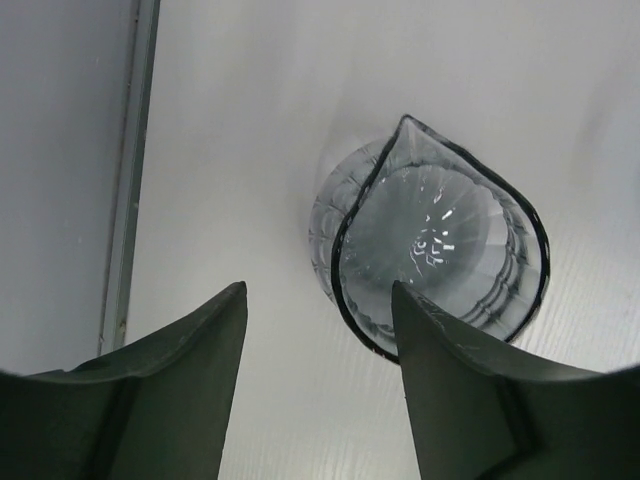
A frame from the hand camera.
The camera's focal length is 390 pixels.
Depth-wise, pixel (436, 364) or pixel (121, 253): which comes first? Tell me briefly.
That's pixel (436, 364).
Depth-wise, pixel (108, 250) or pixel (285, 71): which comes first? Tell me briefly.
That's pixel (285, 71).
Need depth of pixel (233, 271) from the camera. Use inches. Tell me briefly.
That's 9.4 inches.
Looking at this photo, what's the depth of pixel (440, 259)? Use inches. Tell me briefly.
Around 8.9 inches.
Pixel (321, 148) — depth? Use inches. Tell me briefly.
It's roughly 8.7 inches from the lens.
